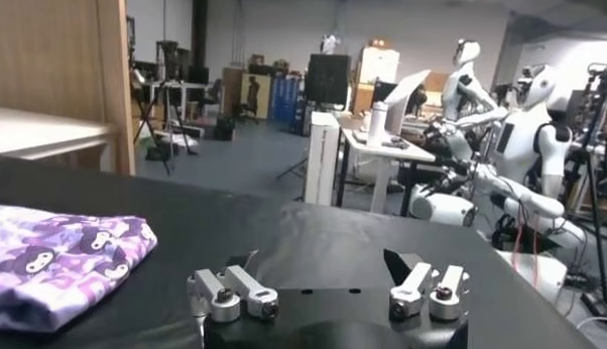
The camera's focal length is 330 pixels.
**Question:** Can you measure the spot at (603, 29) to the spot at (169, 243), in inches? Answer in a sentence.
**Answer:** A string stretched from the spot at (603, 29) to the spot at (169, 243) would measure 360.3 in.

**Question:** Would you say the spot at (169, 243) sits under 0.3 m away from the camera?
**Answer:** No.

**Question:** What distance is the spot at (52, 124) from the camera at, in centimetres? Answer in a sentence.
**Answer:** The z-distance from the camera to the spot at (52, 124) is 117.9 cm.

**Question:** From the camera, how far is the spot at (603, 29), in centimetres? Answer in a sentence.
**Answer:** In camera coordinates, the spot at (603, 29) has a depth of 654.1 cm.

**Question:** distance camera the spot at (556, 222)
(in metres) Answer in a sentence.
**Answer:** The spot at (556, 222) sits 1.700 m from the camera.

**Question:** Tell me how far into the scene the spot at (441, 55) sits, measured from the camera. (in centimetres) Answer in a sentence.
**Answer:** The spot at (441, 55) lies at roughly 689.7 cm from the camera.

